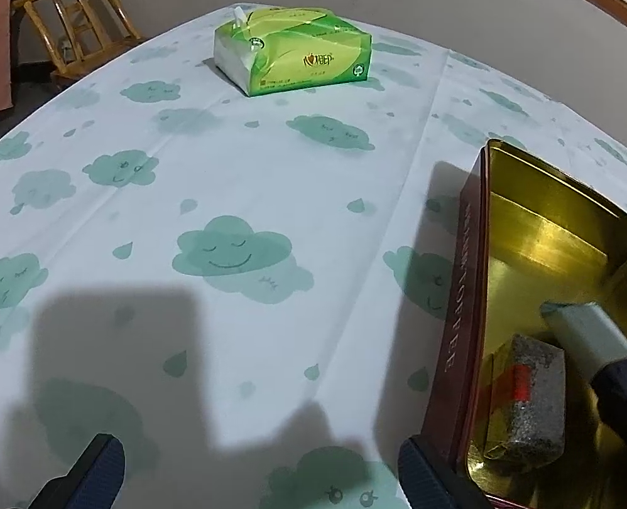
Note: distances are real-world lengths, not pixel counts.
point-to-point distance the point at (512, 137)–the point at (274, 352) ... 0.348 m
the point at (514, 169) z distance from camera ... 0.259 m
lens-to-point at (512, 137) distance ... 0.367 m
